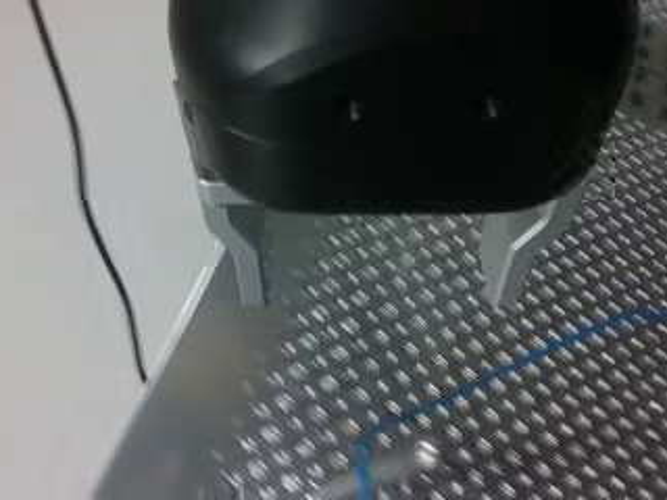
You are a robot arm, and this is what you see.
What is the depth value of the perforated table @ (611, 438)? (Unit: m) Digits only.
0.400
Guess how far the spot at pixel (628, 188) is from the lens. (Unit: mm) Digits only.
496
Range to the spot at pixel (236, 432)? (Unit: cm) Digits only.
34.5
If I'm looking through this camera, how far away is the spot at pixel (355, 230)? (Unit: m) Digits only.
0.419
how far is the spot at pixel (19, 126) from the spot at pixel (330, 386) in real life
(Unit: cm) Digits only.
25.3
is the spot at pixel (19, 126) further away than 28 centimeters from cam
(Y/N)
Y
